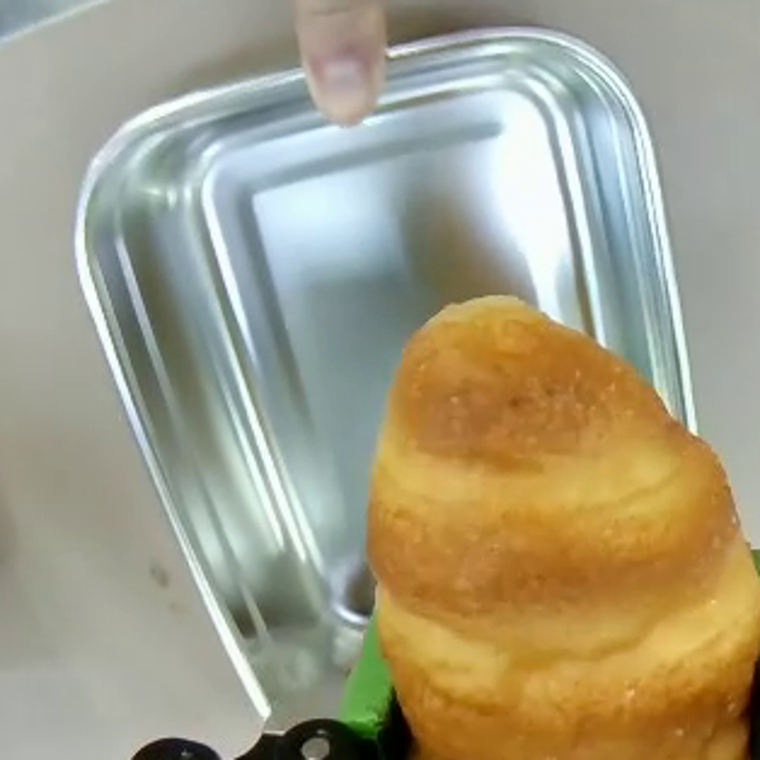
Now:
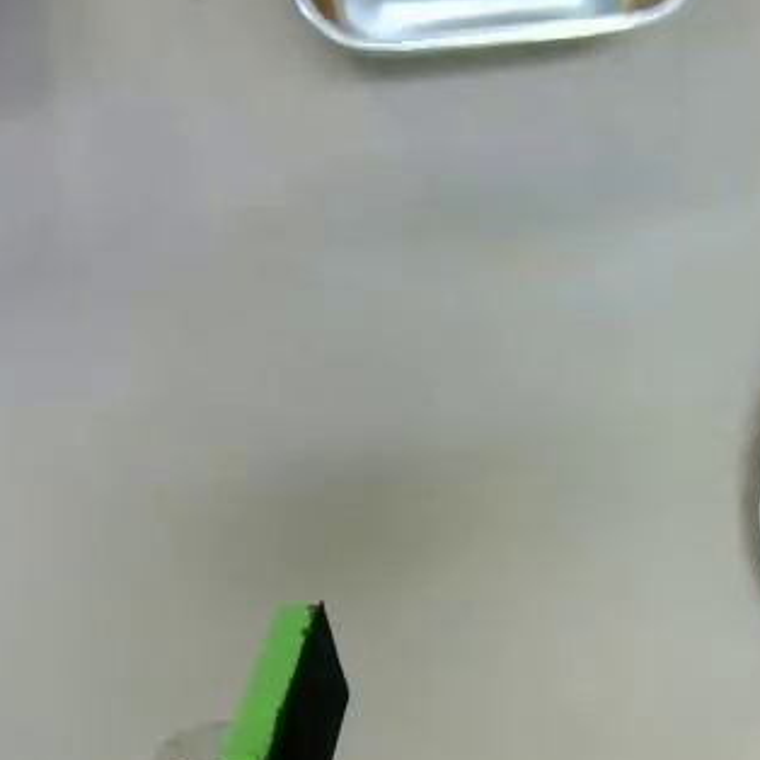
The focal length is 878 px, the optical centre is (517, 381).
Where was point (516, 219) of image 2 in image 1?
hidden
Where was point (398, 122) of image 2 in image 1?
hidden
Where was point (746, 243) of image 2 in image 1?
hidden
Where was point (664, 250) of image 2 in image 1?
hidden
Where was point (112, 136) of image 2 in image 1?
[127, 689]
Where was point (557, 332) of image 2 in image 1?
out of view
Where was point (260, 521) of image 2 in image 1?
out of view
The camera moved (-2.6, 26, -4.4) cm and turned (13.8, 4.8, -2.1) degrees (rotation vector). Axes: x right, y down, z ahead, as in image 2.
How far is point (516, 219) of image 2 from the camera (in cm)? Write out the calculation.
In image 1: hidden, so can't triangulate
Depth ~ 30.9 cm
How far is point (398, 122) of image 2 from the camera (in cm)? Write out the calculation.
In image 1: hidden, so can't triangulate
Depth ~ 29.9 cm
